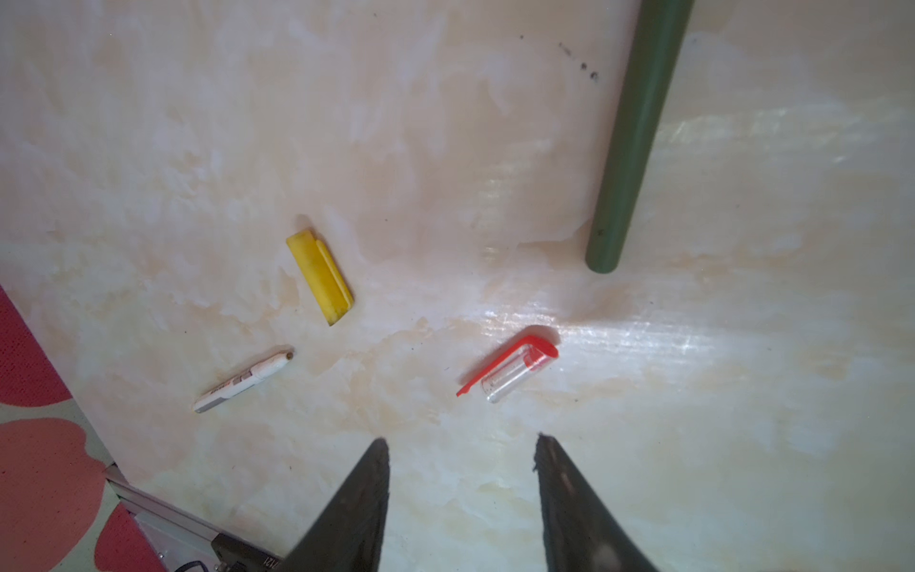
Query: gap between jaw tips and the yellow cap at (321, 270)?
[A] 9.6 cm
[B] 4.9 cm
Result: [A]
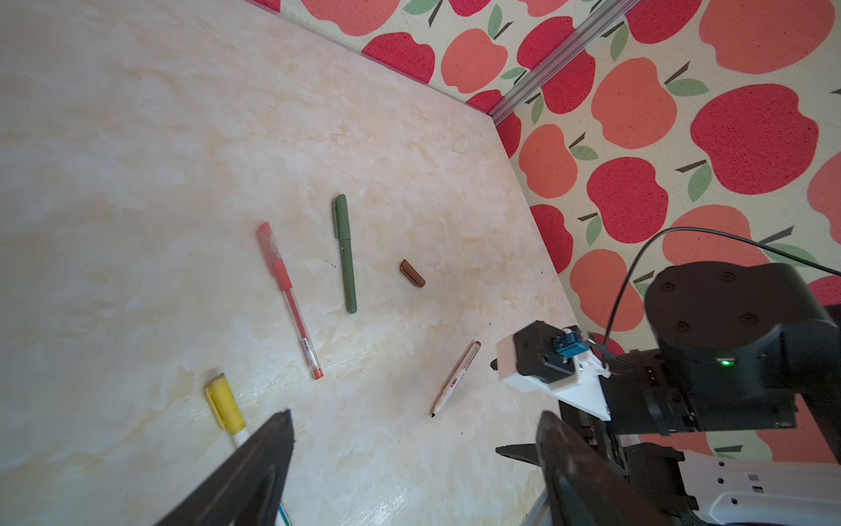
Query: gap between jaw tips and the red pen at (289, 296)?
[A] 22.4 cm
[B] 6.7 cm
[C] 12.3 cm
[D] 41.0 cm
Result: [A]
